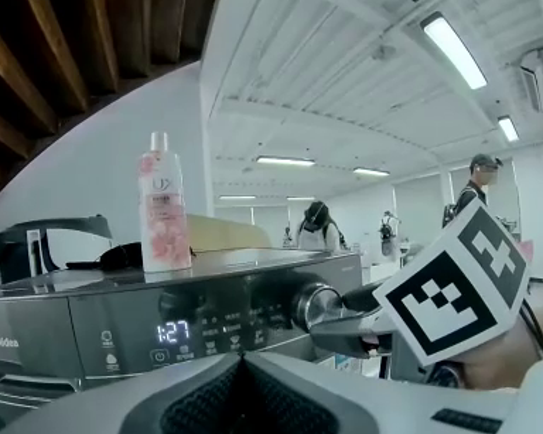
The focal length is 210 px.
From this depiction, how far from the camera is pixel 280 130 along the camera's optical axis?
336.1 centimetres

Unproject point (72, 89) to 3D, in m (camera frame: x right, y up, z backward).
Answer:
(-1.138, 0.839, -0.884)

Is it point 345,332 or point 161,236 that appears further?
point 161,236

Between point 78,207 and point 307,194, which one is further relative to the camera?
point 307,194

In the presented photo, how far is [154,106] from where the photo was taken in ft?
4.806

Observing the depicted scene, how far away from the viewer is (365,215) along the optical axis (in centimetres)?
618.1

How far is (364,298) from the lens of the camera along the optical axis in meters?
0.251

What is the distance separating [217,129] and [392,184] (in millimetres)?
5101

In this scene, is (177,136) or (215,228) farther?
(177,136)

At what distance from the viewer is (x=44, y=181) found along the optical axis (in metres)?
1.001

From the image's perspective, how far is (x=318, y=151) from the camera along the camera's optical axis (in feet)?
14.188

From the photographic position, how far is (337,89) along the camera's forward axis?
2.500 meters

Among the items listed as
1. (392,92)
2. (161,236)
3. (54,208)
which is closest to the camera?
(161,236)

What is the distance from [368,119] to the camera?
10.674 feet

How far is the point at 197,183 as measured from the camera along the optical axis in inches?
63.88

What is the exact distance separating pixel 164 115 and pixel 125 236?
1.002 metres

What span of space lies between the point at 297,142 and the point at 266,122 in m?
0.951

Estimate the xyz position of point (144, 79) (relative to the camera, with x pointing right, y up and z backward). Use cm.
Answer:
(-92.6, 111.4, -137.3)

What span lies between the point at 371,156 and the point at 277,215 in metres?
3.216

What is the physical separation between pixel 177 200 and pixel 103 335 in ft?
0.685

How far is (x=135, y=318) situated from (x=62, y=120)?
1.787 metres

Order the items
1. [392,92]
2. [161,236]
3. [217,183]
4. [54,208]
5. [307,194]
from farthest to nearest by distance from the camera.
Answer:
[307,194] > [217,183] > [392,92] > [54,208] > [161,236]

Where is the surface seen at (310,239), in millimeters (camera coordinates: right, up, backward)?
(340, -192, -1859)
